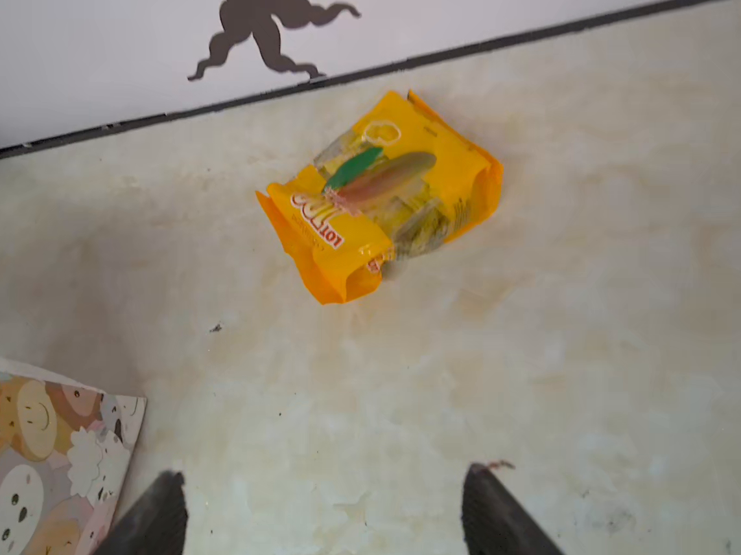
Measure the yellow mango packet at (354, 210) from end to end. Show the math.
Actual size ≈ 16.6 cm
Edge pixels: (288, 254), (464, 138)
Apparent size = sqrt((464 - 288)^2 + (254 - 138)^2) = 211 px
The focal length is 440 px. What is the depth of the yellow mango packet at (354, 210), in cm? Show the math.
Distance = focal length * actual size / apparent size = 440 * 16.6 / 211 = 34.6 cm
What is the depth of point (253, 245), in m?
0.459
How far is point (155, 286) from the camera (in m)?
0.480
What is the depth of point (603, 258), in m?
0.330
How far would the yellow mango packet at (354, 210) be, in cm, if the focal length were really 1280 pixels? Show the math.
Distance = focal length * actual size / apparent size = 1280 * 16.6 / 211 = 100.7 cm
